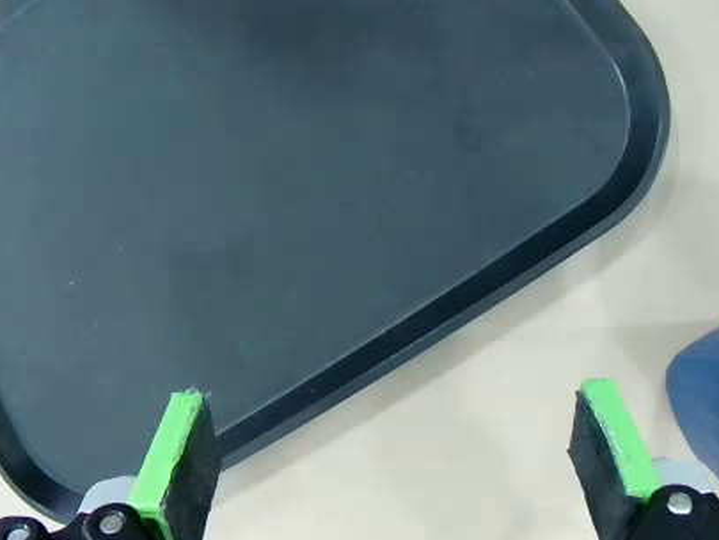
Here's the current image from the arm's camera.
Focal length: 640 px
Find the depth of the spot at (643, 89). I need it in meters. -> 0.23 m
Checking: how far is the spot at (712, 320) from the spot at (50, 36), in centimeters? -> 33 cm
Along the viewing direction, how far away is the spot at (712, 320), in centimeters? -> 23 cm
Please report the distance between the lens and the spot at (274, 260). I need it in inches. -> 10 in
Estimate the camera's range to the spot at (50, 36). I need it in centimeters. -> 28 cm
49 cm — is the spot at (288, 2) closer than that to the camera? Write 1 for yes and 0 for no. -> 1
